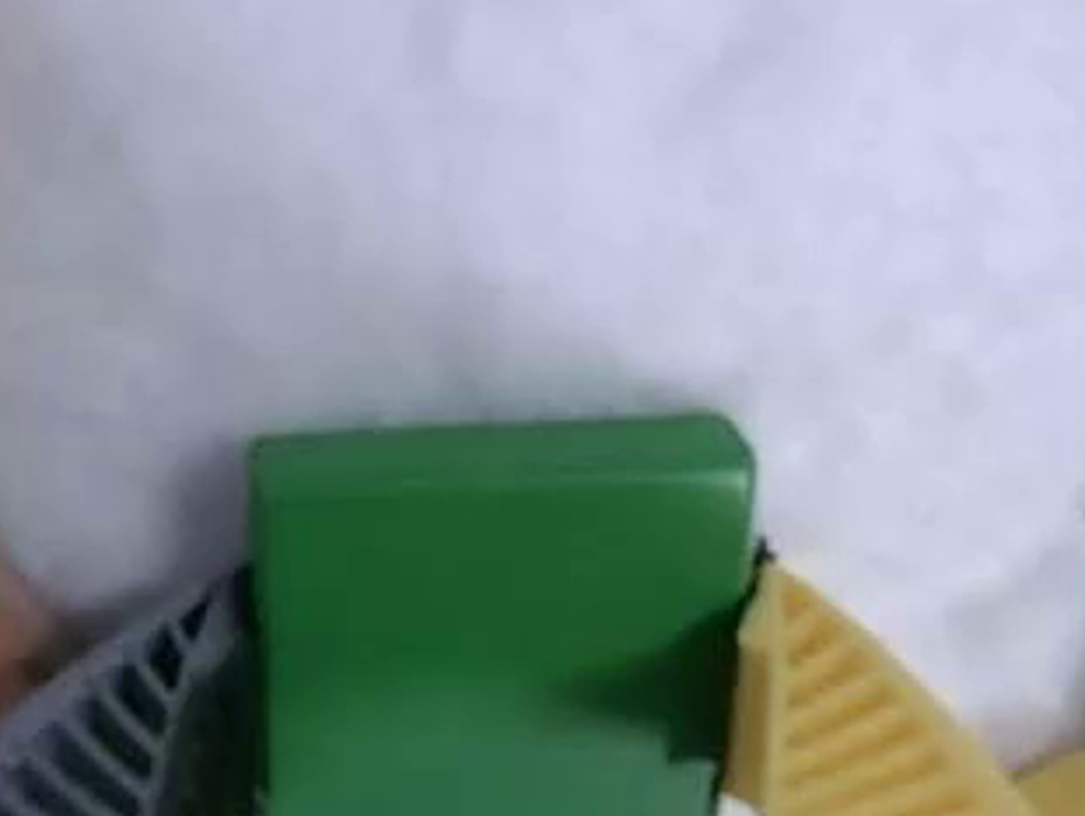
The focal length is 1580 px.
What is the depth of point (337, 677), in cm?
10.9
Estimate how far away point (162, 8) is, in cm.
10.3
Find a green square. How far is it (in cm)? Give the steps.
Position in the image: (491, 604)
Opposite edges: (263, 665), (731, 640)
Apparent size = sqrt((731 - 263)**2 + (665 - 640)**2) = 469 px
True size ~ 3.2 cm
Distance = focal length * true size / apparent size = 1580 * 3.2 / 469 = 10.8 cm
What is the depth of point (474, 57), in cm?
10.5
